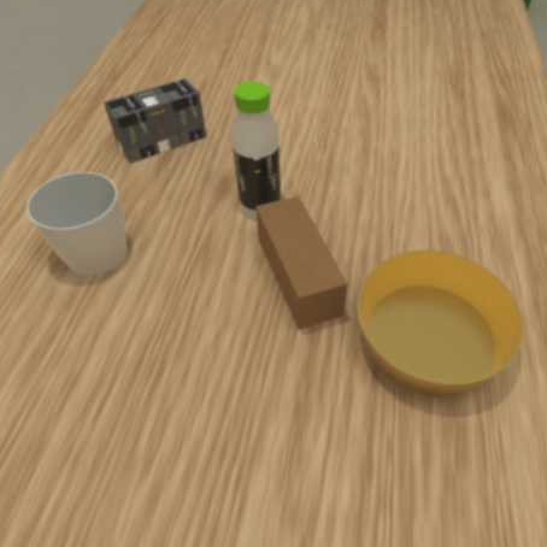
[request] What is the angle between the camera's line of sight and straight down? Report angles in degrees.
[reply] About 40 degrees
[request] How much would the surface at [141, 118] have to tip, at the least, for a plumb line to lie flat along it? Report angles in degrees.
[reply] About 0 degrees
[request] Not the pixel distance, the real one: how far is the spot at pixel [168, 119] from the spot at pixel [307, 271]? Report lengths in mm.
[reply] About 274 millimeters
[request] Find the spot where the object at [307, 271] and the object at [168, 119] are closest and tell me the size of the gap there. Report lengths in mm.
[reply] About 182 millimeters
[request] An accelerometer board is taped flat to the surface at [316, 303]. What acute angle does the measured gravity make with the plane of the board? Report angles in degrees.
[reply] About 0 degrees
